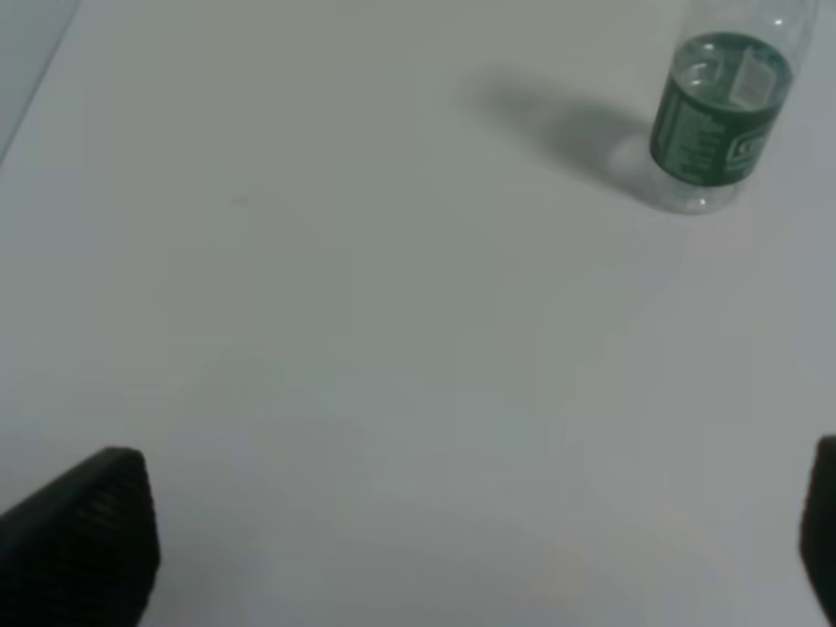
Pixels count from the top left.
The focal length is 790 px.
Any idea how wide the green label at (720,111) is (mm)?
about 55 mm
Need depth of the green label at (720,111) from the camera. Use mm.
about 387 mm
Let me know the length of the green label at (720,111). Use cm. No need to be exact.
about 8 cm
